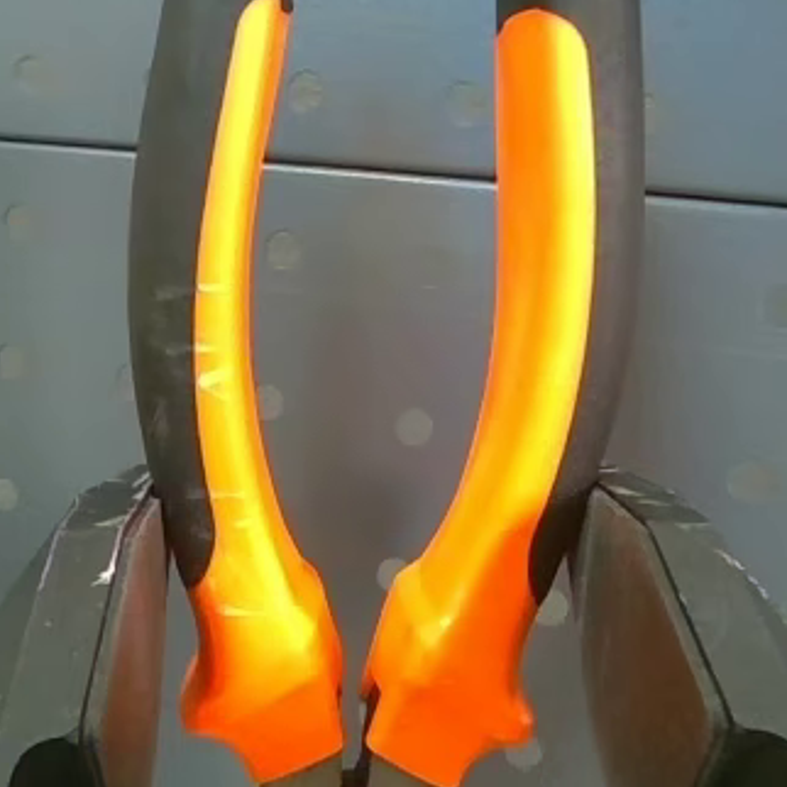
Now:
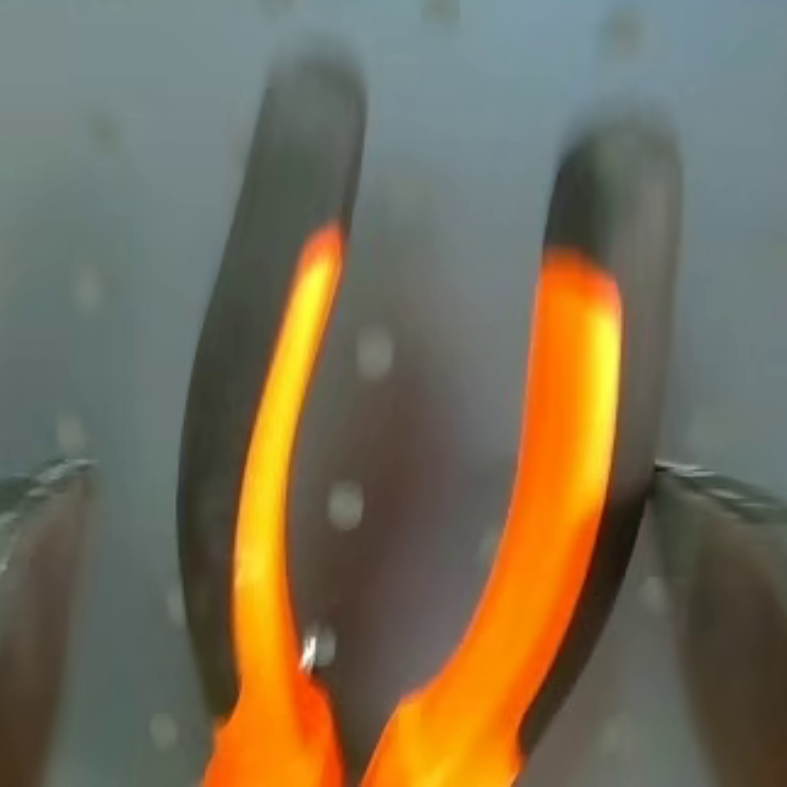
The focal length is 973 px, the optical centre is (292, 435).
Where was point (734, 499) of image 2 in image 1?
on the gripper
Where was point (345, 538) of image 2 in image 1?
hidden
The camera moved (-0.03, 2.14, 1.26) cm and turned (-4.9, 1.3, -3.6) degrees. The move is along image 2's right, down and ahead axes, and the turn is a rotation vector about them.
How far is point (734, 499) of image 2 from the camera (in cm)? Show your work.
Match in image 1: it moves with the camera, so can't triangulate
Estimated depth ≈ 10.7 cm
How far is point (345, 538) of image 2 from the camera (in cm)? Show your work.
Match in image 1: hidden, so can't triangulate
Estimated depth ≈ 16.0 cm
